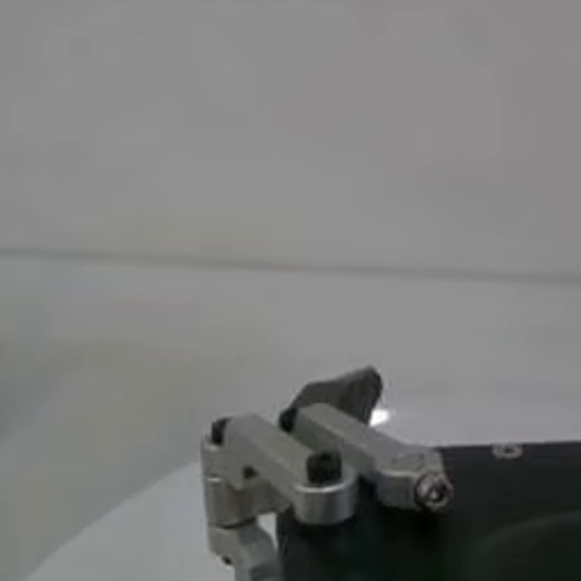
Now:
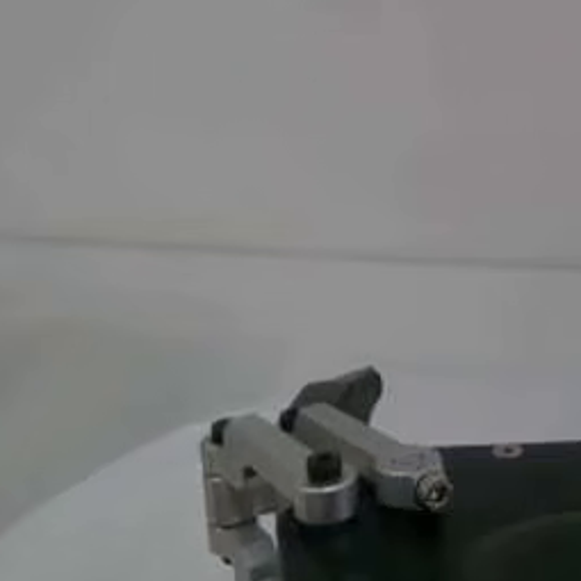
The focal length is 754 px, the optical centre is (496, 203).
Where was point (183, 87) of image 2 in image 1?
[206, 104]
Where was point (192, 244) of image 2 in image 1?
[215, 261]
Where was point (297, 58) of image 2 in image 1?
[320, 73]
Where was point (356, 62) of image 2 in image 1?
[380, 77]
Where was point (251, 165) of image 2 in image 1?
[274, 181]
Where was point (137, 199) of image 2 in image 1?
[160, 216]
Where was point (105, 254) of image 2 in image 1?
[129, 271]
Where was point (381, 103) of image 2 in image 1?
[405, 118]
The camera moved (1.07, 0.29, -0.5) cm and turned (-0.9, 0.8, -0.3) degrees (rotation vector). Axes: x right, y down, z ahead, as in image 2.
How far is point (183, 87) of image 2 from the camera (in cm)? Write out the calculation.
In image 1: (206, 104)
Lens distortion: small
Without the rotation = (206, 104) rotated by (0.9, -0.8, 0.3) degrees = (194, 90)
Disparity in x = 194 - 183 = 11 px
Pixels from centre = 194 - 496 = -302 px
Depth = (focal length * move right - pixels from centre * move ahead) / disparity = (754 * 1.07 - (-302) * (-0.5)) / 11 = (806.78 - 151) / 11 = 655.78 / 11 = 59.6 cm
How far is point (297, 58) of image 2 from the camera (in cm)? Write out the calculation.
In image 1: (320, 73)
Lens distortion: small
Without the rotation = (320, 73) rotated by (0.9, -0.8, 0.3) degrees = (309, 59)
Disparity in x = 309 - 297 = 12 px
Pixels from centre = 309 - 496 = -187 px
Depth = (focal length * move right - pixels from centre * move ahead) / disparity = (754 * 1.07 - (-187) * (-0.5)) / 12 = (806.78 - 93.5) / 12 = 713.28 / 12 = 59.4 cm
